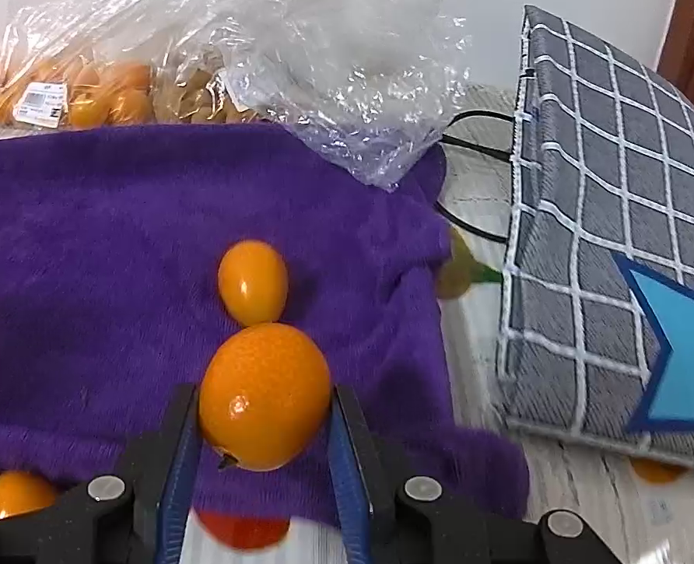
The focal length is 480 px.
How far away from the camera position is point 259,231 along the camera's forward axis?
257 millimetres

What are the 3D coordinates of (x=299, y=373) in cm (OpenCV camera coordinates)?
(-1.1, 2.1, 10.8)

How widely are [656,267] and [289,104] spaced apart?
0.24 m

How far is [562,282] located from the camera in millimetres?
238

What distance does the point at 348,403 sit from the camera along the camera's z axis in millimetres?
106

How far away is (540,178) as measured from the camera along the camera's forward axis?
0.850ft

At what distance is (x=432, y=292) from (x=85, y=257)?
0.593ft

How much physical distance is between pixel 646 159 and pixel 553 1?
0.740ft

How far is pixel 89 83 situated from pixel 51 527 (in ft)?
1.15

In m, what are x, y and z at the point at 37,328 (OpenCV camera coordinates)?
(-0.150, 0.024, 0.200)

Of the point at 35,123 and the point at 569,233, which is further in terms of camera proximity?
the point at 35,123

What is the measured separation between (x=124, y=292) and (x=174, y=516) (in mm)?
173

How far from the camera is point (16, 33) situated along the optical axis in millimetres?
307

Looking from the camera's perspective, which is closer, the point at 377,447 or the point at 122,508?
the point at 122,508

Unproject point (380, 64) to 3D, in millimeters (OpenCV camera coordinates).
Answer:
(23, -125, 260)

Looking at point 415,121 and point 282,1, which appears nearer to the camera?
point 415,121

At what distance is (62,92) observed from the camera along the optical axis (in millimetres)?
307

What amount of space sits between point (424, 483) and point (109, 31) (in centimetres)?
39.6

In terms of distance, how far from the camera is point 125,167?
0.27 metres

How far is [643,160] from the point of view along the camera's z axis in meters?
0.28

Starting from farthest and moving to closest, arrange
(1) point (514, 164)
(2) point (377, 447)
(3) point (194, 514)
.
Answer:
(1) point (514, 164), (3) point (194, 514), (2) point (377, 447)

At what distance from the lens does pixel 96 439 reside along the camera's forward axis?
169mm

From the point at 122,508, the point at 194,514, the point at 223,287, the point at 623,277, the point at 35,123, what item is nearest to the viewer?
the point at 122,508
